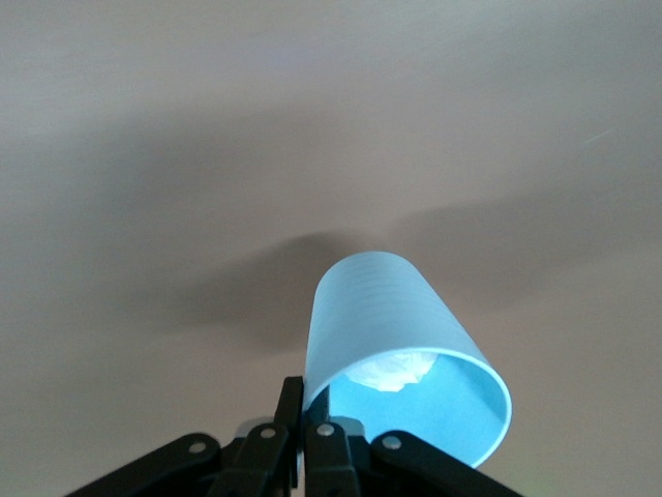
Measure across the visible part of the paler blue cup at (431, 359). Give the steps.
True size ≈ 7.2 cm
Opposite edges: (310, 329), (500, 377)
Size in the image = sqrt((500 - 310)^2 + (377 - 329)^2) = 196 px
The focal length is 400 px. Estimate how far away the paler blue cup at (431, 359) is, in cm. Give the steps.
Distance from the camera = focal length * true size / size in the image = 400 * 7.2 / 196 = 14.7 cm
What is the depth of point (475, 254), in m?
0.266
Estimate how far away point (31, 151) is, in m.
0.228
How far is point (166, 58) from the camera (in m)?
0.211
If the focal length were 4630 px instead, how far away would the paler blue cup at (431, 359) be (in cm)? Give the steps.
Distance from the camera = focal length * true size / size in the image = 4630 * 7.2 / 196 = 170.1 cm
